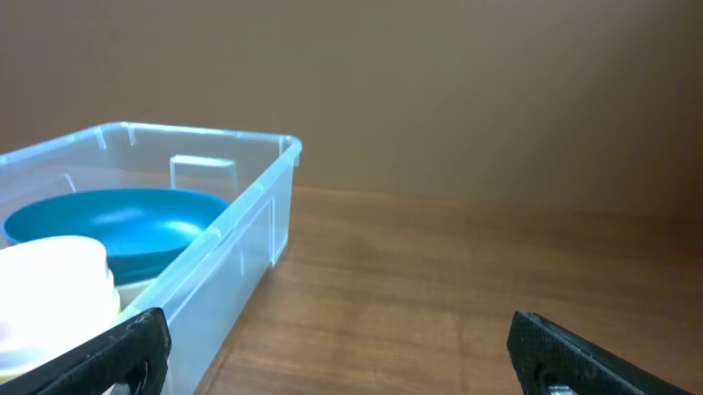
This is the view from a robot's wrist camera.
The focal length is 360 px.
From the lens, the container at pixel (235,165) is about 46 cm away.
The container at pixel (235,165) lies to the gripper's left.
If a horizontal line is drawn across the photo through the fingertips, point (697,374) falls below it.
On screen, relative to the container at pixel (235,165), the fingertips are lower.
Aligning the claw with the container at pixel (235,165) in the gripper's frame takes 15 cm left and 8 cm down.
